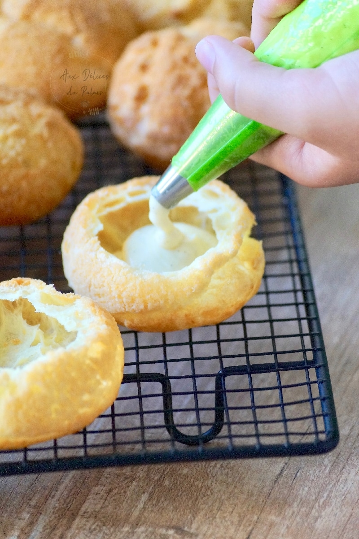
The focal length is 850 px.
the hollowed choux pastry at (165, 288) depth estimate ... 31.5 centimeters
pixel (102, 53) camera distance ... 41.6 centimeters
depth reading for pixel (115, 236) ... 35.5 centimeters
distance camera to pixel (355, 242) ... 39.9 centimeters
sensor-to-pixel (239, 153) distance ... 29.9 centimeters
